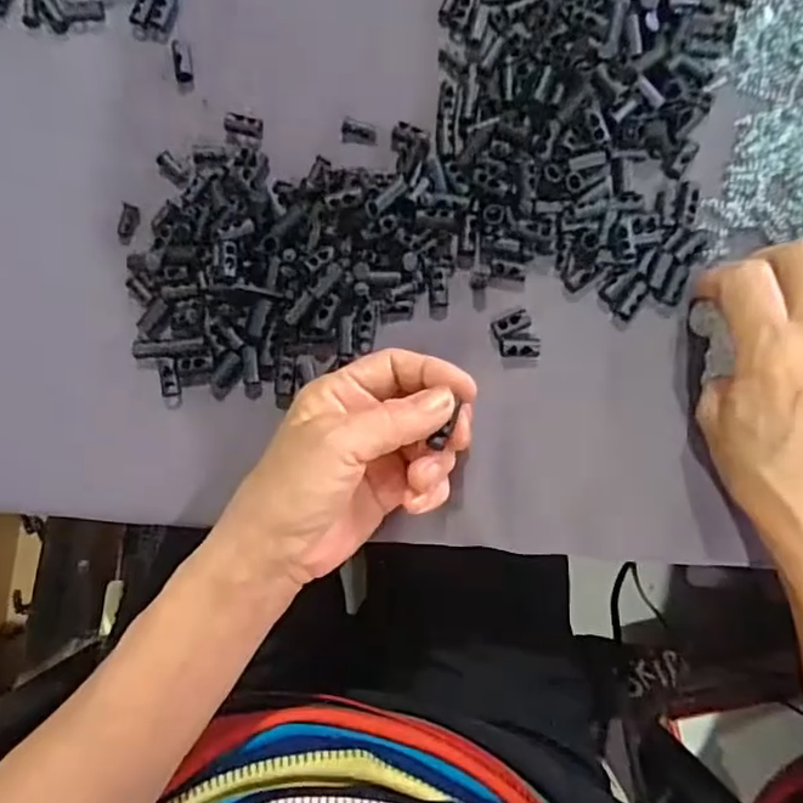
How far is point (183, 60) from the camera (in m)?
0.35
